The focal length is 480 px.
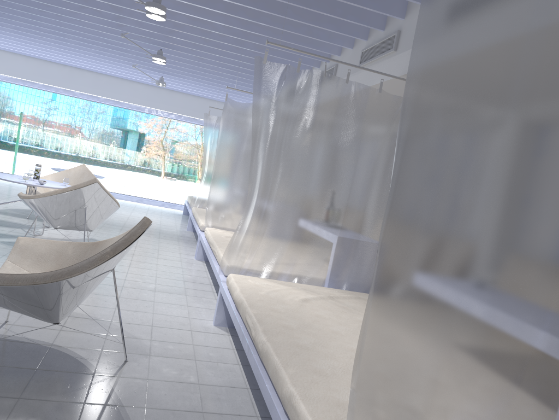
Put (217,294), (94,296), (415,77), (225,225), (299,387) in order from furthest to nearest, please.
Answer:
1. (225,225)
2. (217,294)
3. (94,296)
4. (299,387)
5. (415,77)

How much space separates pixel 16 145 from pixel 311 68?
8.22 metres

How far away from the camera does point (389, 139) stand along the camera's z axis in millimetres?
3591

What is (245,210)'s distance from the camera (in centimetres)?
344

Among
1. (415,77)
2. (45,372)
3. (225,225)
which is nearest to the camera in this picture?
(415,77)

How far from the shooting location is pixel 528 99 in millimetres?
1261

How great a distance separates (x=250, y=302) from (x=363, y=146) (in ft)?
4.90

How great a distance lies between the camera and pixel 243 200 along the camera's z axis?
5.57m

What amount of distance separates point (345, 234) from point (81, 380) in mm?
1999

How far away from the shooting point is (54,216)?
4.46 m

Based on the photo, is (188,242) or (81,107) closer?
(188,242)

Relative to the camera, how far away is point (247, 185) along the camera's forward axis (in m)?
5.57

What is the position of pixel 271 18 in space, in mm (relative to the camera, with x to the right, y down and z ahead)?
(-73, -1770, 4491)

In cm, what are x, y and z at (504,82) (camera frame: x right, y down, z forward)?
(58, -33, 125)

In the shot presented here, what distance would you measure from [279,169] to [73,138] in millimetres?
9438

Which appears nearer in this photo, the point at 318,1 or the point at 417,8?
the point at 417,8

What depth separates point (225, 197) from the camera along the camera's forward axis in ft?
18.2

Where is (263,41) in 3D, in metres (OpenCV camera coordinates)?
(-0.17, -1.80, 5.19)

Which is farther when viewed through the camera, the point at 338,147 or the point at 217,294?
the point at 217,294

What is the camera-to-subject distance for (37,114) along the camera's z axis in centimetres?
1117

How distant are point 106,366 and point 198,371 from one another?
1.52 feet

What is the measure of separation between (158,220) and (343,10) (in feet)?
17.2

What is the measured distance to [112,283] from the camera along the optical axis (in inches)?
153
